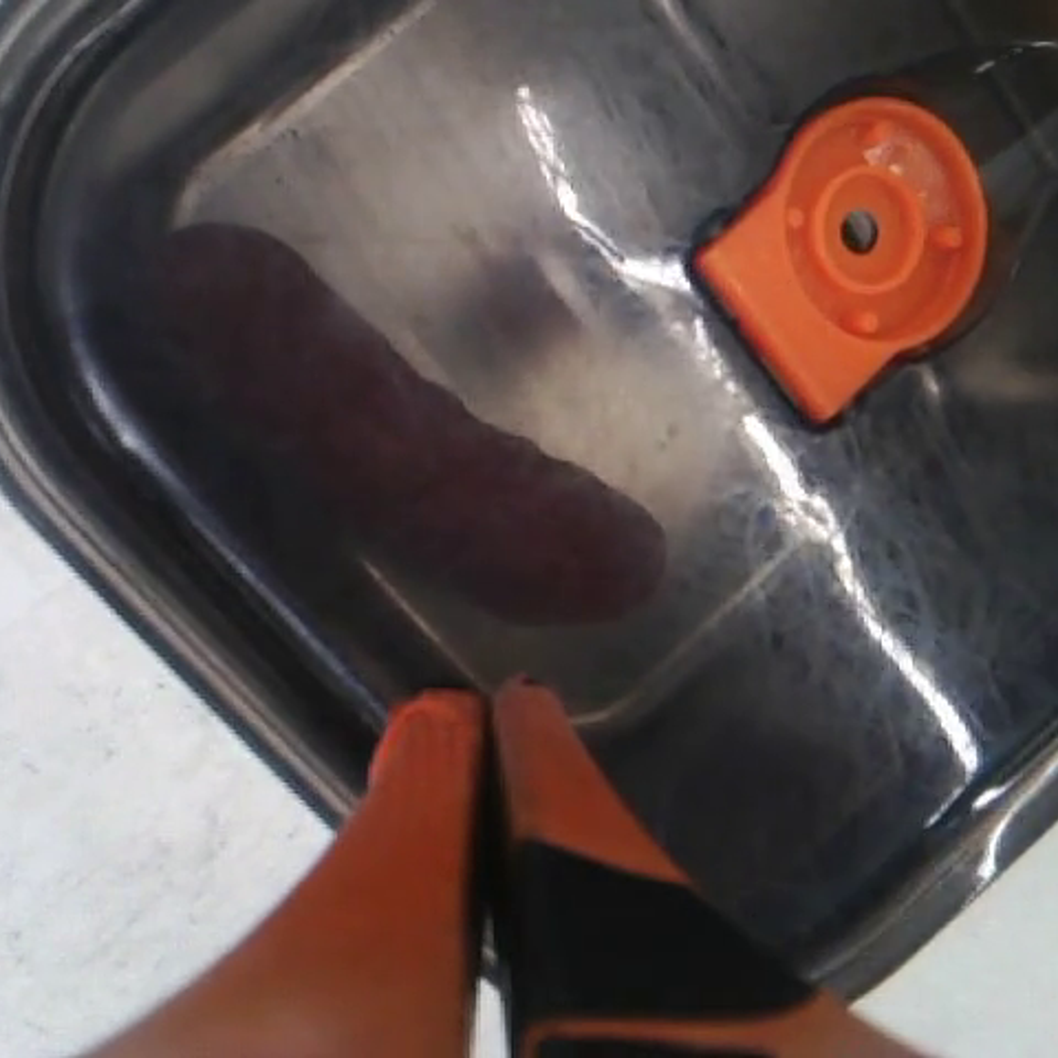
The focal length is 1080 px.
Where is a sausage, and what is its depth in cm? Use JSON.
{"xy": [375, 430], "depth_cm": 18.0}
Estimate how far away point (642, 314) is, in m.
0.185
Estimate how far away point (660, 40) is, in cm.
17.9
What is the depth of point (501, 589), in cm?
18.9
